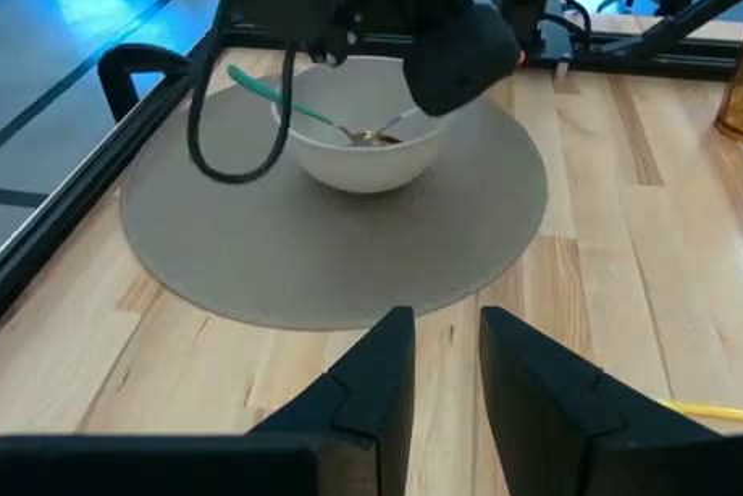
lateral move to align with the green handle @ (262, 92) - Left by 12.7 centimetres.
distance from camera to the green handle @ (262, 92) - 43.2 centimetres.
